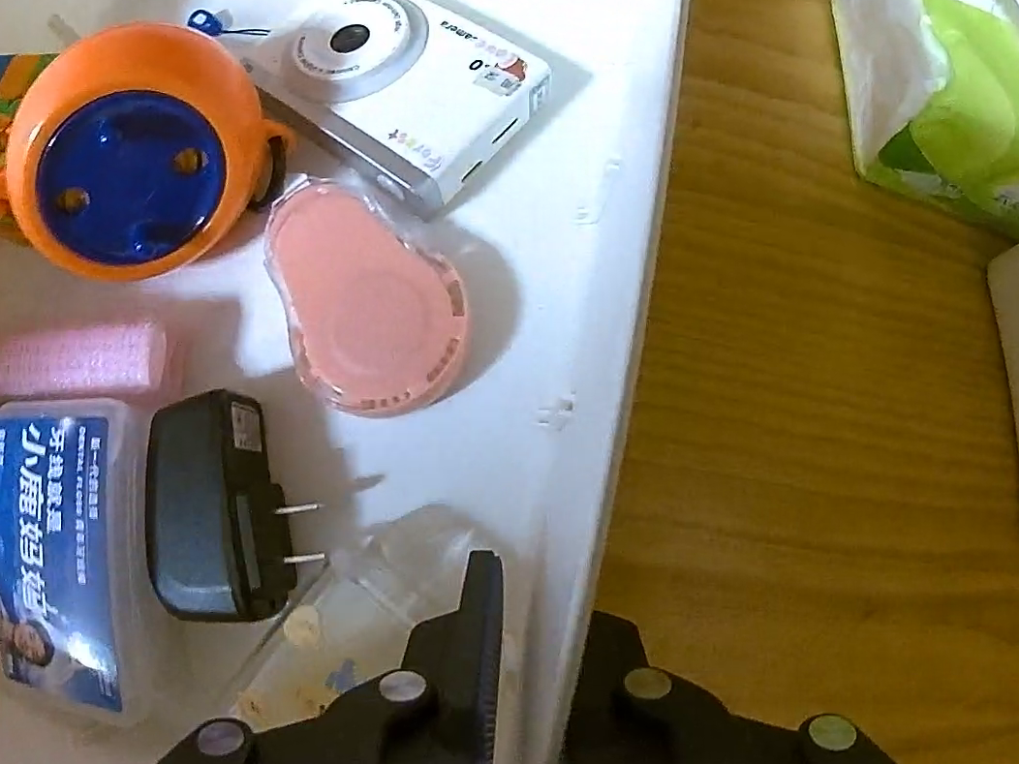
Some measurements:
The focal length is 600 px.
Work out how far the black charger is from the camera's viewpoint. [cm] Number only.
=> 13.2
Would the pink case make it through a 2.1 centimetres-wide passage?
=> no
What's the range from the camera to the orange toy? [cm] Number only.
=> 11.8
